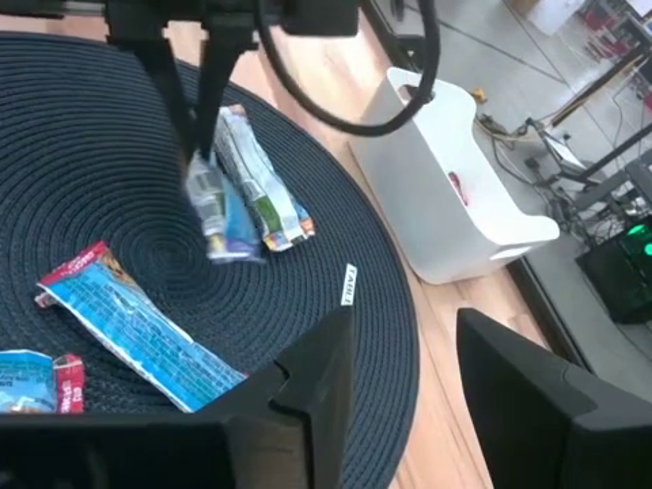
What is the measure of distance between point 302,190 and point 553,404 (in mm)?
326

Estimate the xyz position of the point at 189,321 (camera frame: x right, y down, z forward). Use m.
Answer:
(-0.078, 0.045, 0.263)

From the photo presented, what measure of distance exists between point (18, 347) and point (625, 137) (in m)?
3.528

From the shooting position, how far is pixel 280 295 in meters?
0.303

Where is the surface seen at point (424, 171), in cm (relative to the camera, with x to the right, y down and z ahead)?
(8.3, -6.1, 36.4)

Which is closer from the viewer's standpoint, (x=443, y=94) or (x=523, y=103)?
(x=443, y=94)

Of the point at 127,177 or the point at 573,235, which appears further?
the point at 573,235

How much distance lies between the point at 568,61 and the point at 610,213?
7.026 ft

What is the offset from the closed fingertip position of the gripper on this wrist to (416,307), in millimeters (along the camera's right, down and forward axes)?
(56, 34, 259)

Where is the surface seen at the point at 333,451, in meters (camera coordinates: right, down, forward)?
(0.001, 0.037, 0.078)

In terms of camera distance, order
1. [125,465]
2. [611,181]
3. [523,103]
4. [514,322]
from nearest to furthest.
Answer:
1. [125,465]
2. [514,322]
3. [611,181]
4. [523,103]

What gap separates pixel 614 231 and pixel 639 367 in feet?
2.716

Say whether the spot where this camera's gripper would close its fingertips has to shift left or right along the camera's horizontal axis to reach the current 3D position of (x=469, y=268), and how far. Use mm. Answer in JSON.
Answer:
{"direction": "right", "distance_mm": 105}

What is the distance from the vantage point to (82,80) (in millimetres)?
321

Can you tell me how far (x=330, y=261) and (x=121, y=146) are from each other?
0.165 meters

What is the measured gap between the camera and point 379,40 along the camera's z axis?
636 millimetres

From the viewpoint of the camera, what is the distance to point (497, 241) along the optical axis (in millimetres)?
334

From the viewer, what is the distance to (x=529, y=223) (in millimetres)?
422

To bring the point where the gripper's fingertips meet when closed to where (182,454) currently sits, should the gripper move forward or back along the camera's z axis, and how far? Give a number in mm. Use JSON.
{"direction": "back", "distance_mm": 71}

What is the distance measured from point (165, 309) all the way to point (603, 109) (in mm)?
3563

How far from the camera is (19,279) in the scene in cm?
23.0

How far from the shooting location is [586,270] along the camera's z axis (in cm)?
251.3

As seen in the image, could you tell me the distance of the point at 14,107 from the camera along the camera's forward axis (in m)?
0.282

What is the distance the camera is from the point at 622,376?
2.101 meters

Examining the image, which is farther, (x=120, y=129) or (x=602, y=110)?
(x=602, y=110)

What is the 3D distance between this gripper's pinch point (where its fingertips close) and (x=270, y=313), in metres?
0.194

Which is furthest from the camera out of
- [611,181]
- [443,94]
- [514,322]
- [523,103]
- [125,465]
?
[523,103]
